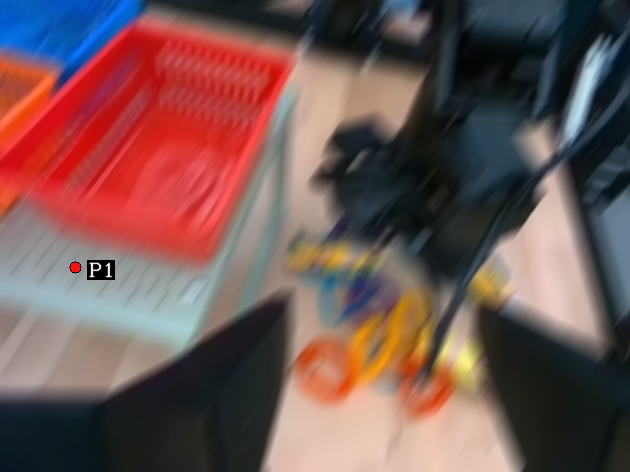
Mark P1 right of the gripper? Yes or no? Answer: No.
